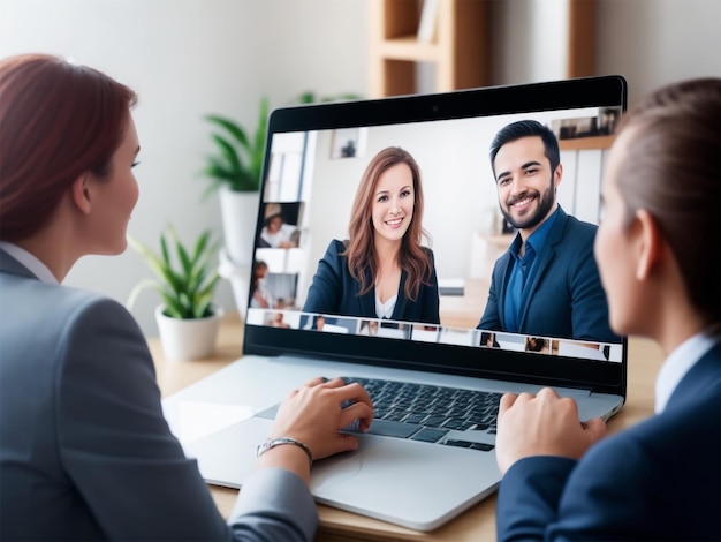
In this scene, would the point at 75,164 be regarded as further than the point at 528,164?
No

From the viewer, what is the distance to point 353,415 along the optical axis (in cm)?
105

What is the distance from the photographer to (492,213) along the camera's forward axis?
118cm

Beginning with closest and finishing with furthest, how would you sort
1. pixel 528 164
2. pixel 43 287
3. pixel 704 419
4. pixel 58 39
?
pixel 704 419, pixel 43 287, pixel 528 164, pixel 58 39

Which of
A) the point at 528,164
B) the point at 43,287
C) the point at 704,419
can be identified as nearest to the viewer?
the point at 704,419

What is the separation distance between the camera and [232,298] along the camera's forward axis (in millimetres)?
2162

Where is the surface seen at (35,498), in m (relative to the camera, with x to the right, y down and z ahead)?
(-0.26, 0.18, 0.76)

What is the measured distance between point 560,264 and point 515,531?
440 millimetres

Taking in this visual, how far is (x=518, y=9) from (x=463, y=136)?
941 mm

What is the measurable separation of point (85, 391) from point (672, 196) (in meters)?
0.48

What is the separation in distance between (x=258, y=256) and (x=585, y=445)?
63cm

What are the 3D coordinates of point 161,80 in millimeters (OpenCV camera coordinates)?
(-412, -395, 1942)

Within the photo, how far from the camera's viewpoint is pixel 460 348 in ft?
4.00

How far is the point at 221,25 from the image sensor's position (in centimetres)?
204

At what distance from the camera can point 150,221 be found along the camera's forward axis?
1.96m

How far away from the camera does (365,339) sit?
1281 millimetres

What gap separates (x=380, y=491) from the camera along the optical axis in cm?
92

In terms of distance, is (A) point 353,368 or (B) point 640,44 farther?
(B) point 640,44

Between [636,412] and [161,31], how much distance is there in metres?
1.26

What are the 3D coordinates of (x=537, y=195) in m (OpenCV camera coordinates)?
(0.22, -0.09, 1.14)

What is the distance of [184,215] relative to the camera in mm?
2029

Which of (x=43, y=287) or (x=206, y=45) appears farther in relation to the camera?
(x=206, y=45)

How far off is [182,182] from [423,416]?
106cm
